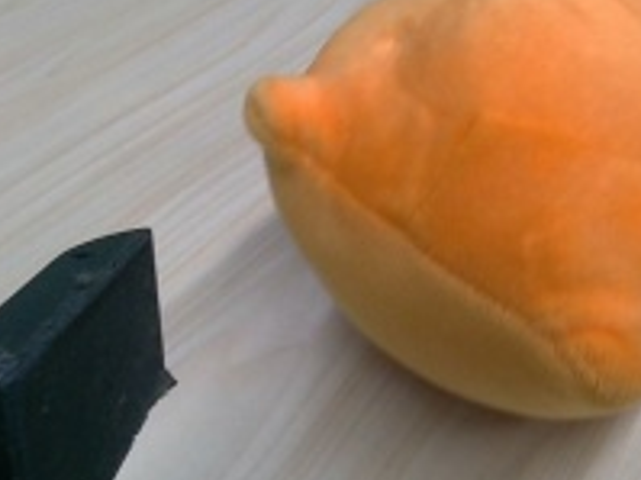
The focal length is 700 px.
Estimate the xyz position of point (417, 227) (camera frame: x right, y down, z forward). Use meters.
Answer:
(0.020, -0.003, 0.140)

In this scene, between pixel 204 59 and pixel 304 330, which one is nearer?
pixel 304 330

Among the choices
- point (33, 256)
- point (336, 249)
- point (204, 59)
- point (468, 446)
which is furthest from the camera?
point (204, 59)

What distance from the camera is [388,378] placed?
20.8 cm

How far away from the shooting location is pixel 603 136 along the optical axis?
13.2 cm

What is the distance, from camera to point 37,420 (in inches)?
2.72

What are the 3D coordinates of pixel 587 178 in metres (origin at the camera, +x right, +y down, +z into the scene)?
(0.052, -0.012, 0.132)

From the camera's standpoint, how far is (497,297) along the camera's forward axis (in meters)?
0.136

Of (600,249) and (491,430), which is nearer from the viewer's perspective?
(600,249)

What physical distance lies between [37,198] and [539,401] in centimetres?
20.2

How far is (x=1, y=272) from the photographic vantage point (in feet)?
0.806

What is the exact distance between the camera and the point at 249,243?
248 mm

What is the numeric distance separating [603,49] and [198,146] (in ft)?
0.604

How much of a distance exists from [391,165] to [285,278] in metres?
0.101

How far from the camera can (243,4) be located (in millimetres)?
361

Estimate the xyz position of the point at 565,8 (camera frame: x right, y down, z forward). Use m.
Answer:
(0.050, -0.047, 0.136)

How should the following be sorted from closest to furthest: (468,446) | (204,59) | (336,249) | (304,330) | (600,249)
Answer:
(600,249)
(336,249)
(468,446)
(304,330)
(204,59)

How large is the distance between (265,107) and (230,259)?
0.101 m

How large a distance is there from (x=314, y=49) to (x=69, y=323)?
0.903 ft

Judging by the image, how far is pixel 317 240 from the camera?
0.159 metres

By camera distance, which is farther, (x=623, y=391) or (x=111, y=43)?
(x=111, y=43)

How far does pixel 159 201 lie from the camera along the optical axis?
265 mm

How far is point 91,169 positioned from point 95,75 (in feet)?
0.214
